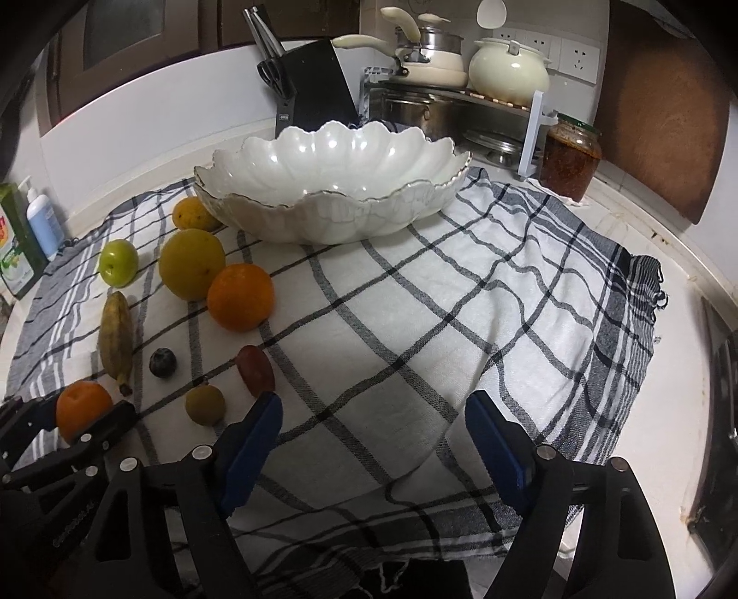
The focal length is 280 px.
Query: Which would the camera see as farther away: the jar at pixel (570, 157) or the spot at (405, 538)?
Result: Probably the jar at pixel (570, 157).
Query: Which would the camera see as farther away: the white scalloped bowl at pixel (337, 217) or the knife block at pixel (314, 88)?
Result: Probably the knife block.
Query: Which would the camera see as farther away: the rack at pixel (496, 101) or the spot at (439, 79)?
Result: Probably the spot at (439, 79).
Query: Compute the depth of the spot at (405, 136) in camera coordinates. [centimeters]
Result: 32.7 cm or so.
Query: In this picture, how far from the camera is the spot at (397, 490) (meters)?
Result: Somewhere near 0.138 m.
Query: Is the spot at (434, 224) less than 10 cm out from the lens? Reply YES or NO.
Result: NO
